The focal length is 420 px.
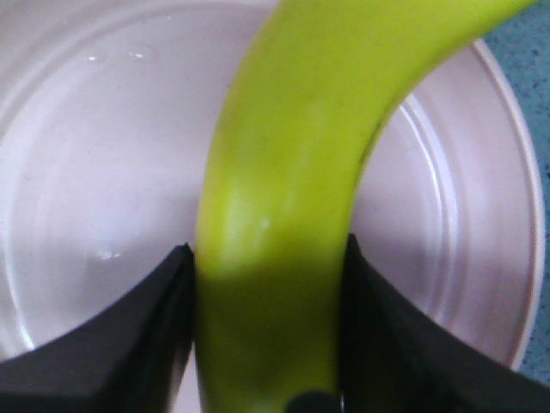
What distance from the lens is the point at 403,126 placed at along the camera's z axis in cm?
14.5

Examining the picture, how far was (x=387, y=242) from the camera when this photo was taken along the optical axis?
15.0cm

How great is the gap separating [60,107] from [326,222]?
9.1cm

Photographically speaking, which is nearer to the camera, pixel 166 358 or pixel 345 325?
pixel 166 358

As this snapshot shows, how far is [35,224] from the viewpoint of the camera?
0.132 metres

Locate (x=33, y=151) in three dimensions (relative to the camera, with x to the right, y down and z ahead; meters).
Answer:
(-0.075, -0.011, 0.132)

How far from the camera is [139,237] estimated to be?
13.8 cm

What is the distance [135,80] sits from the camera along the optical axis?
13.6 cm

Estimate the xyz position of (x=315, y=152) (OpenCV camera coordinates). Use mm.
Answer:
(9, -8, 97)

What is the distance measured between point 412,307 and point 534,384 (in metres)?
0.027

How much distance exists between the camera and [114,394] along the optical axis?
0.063 m

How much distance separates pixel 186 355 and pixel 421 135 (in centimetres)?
10.2

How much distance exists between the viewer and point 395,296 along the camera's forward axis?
0.311 feet

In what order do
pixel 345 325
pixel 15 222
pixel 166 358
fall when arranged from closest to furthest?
pixel 166 358 → pixel 345 325 → pixel 15 222

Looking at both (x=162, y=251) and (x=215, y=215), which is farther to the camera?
(x=162, y=251)

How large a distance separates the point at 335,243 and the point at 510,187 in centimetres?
7.0

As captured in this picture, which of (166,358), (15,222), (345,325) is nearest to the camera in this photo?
(166,358)

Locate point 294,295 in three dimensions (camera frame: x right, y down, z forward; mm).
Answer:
(4, 26, 100)

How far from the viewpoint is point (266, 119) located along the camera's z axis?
9.5 cm

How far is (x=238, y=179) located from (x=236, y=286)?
2.5 centimetres

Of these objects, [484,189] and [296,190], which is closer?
[296,190]

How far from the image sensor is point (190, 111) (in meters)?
0.140

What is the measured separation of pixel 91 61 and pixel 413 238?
12.2 cm
